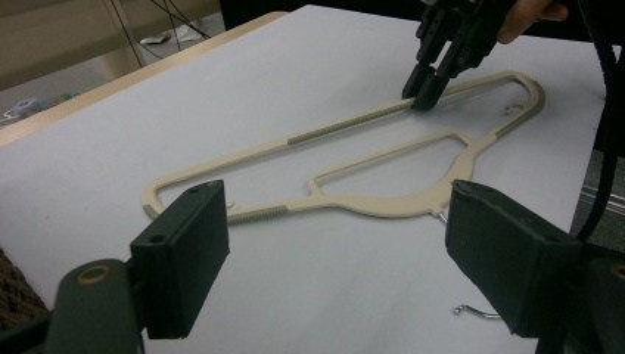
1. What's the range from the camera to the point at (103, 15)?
I'd estimate 128.4 centimetres.
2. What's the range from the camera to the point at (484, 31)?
I'd estimate 26.1 centimetres.
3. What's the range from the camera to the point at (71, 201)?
I'd estimate 27.9 centimetres.
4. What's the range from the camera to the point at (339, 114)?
I'd estimate 34.6 centimetres.
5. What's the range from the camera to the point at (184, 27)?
I'd estimate 157.8 centimetres.
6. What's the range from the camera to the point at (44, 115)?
I'd estimate 42.6 centimetres.
